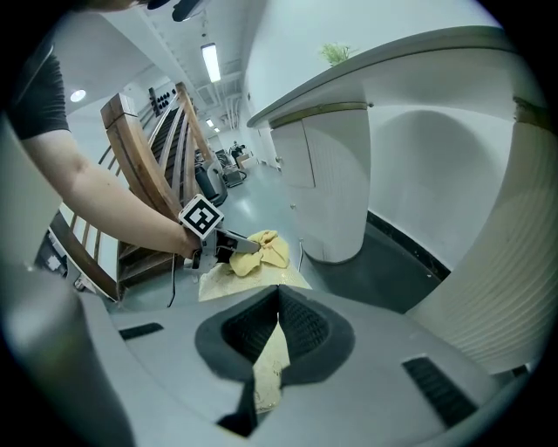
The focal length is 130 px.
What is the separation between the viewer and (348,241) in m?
0.602

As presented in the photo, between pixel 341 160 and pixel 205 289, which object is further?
pixel 341 160

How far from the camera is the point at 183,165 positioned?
1.288 metres

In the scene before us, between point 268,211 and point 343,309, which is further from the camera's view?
point 268,211

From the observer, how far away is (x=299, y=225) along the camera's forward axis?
681 millimetres

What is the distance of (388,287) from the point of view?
50.5 centimetres

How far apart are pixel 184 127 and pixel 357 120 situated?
2180 millimetres

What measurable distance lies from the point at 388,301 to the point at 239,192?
237.3 centimetres

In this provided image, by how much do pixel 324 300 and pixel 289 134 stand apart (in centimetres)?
46.0

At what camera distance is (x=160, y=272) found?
0.903 meters

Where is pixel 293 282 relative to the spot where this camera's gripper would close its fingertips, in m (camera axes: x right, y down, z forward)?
(0.034, 0.070, 0.146)

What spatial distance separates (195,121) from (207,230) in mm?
2716

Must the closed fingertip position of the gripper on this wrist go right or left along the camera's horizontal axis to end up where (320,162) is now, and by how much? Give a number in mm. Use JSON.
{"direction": "right", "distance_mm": 139}

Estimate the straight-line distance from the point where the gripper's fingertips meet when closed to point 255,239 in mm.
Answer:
234

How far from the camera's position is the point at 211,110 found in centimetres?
322.9

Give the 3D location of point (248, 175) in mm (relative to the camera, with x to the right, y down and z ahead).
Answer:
(-780, -1129, 3092)

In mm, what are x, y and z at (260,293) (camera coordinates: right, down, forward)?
(-15, 55, 92)

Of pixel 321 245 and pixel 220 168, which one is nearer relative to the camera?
pixel 321 245

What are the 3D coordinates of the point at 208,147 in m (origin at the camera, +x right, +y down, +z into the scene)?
(-1.405, -1.480, 2.221)

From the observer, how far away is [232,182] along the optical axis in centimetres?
262.0

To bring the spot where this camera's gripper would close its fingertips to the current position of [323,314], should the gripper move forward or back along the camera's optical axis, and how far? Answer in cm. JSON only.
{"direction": "back", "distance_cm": 4.8}

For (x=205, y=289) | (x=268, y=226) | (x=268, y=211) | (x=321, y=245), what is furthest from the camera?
(x=268, y=211)

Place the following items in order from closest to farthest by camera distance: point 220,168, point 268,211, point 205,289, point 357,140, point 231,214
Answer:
point 205,289
point 357,140
point 268,211
point 231,214
point 220,168

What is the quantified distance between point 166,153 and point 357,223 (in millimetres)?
1420

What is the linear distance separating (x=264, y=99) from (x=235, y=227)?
2052mm

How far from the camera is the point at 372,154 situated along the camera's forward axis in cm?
62.3

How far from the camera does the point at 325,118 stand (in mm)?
307
